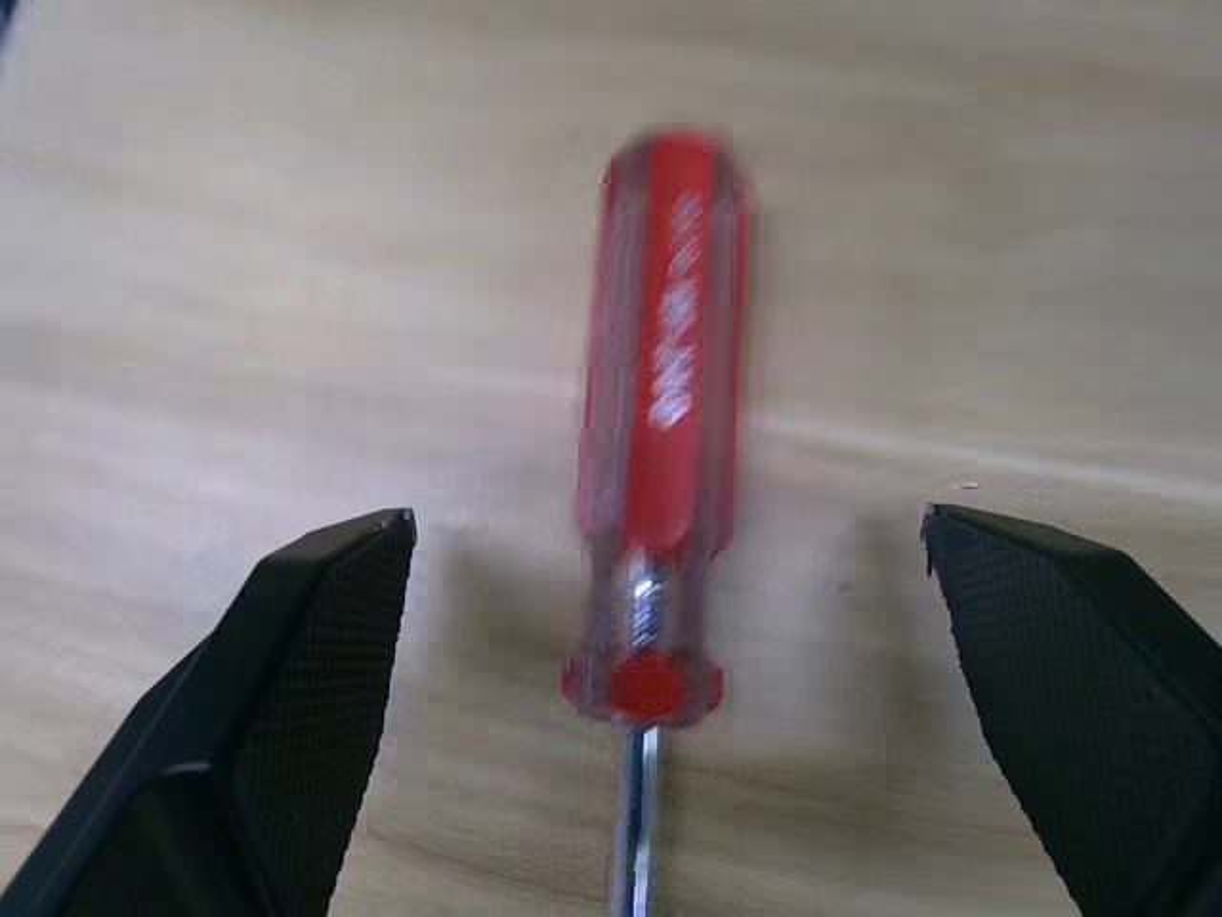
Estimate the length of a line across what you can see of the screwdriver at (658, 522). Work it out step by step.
True size ≈ 2.2 cm
Edges: (580, 518), (730, 527)
Size in the image = √((730 - 580)² + (527 - 518)²) = 150 px
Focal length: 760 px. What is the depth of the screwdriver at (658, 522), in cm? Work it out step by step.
Distance from the camera = focal length × true size / size in the image = 760 × 2.2 / 150 = 11.1 cm
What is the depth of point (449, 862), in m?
0.111
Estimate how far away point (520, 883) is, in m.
0.110
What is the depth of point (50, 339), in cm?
13.2
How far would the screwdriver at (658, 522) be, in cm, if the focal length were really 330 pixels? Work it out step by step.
Distance from the camera = focal length × true size / size in the image = 330 × 2.2 / 150 = 4.8 cm
